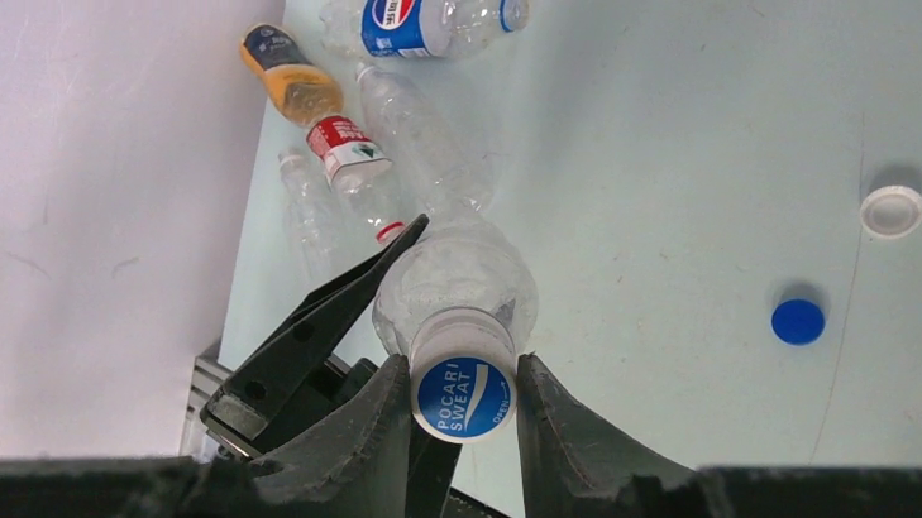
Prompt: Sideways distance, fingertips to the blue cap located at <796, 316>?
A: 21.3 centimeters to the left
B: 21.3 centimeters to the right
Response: B

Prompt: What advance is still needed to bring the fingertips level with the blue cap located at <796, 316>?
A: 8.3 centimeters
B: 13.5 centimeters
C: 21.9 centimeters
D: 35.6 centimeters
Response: B

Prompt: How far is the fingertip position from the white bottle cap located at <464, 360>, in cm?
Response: 1.2 centimeters

